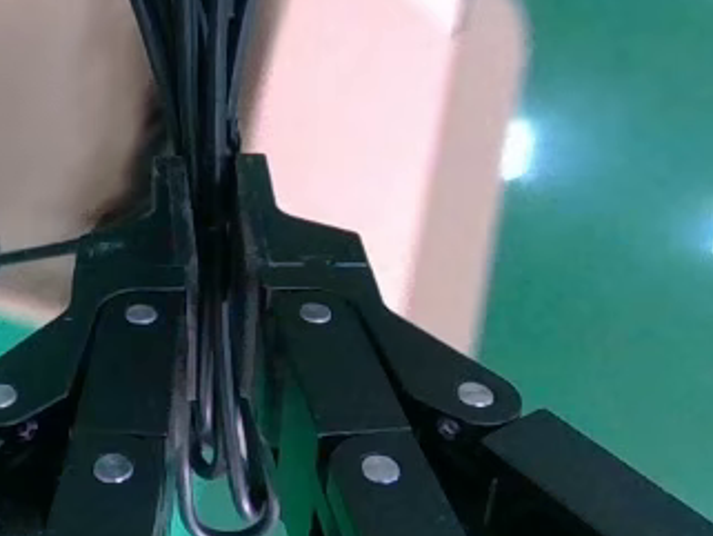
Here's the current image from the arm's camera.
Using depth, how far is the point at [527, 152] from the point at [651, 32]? Roughly 16.5 cm in a straight line.
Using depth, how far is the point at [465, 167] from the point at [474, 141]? Roughly 1.9 cm in a straight line.
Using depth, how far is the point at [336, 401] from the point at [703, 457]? Roughly 73.4 cm in a straight line.
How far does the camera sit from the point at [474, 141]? Approximately 62.6 cm.
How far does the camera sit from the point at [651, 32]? I'd estimate 75.1 cm.
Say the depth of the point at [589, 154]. 70.5 cm from the camera.
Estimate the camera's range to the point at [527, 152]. Around 66.5 cm.
